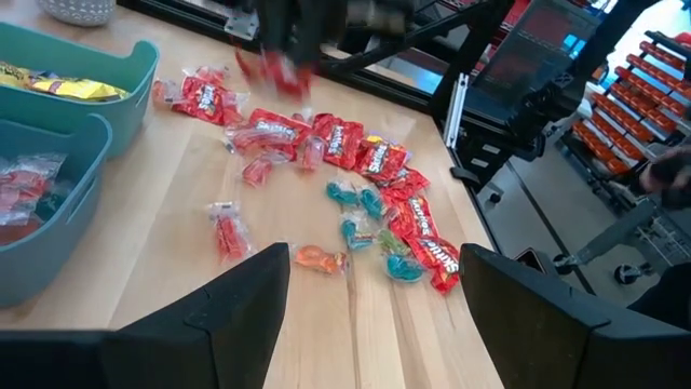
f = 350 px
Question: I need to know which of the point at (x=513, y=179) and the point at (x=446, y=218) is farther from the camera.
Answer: the point at (x=513, y=179)

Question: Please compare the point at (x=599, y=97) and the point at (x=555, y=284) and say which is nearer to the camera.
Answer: the point at (x=555, y=284)

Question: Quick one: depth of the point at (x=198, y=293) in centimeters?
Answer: 7.1 centimetres

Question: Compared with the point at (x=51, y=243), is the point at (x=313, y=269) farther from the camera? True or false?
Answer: true

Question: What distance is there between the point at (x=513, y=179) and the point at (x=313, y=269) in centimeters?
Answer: 259.6 centimetres

